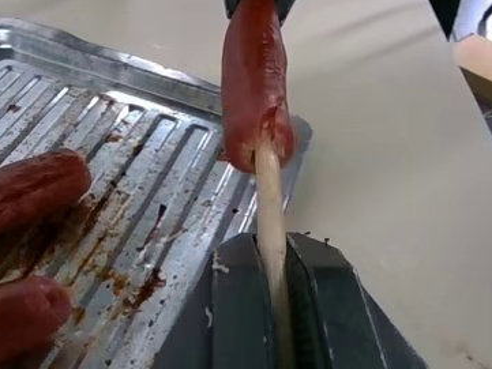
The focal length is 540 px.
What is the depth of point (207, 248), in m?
0.16
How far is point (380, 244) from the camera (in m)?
0.17
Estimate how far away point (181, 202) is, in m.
0.17
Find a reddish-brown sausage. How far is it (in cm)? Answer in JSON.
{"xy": [255, 115], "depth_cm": 11.5}
